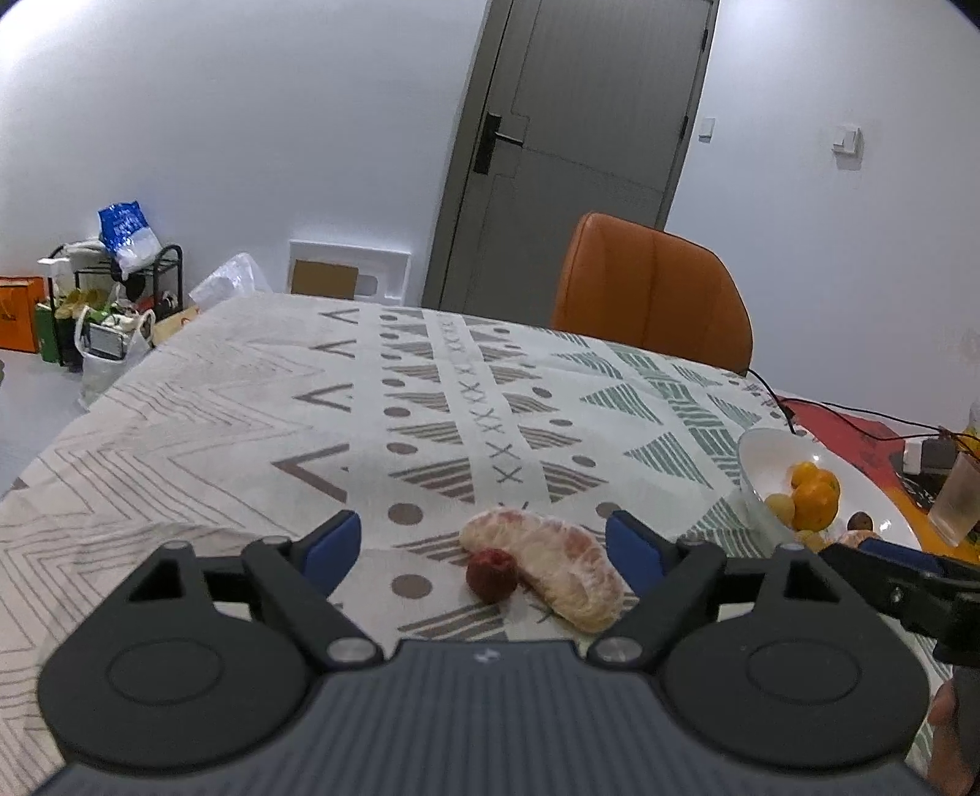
To be horizontally centred in the photo, the rack at (111, 295) would need to move right.
the depth move for the rack at (111, 295) to reach the peeled pomelo segment, relative to the camera, is closer
The side of the image the rack at (111, 295) must move toward to reach the small red fruit at (490, 574) is the right.
In this photo, the way the peeled pomelo segment must go, left or right, to reach the rack at (111, 295) is left.
With the rack at (111, 295) as reference, camera depth of the small red fruit at (490, 574): closer.
The small red fruit at (490, 574) is the target; the vertical direction the rack at (111, 295) needs to travel in the image is down.
Along the image's vertical axis, the peeled pomelo segment is displaced from the rack at (111, 295) in this direction: down.
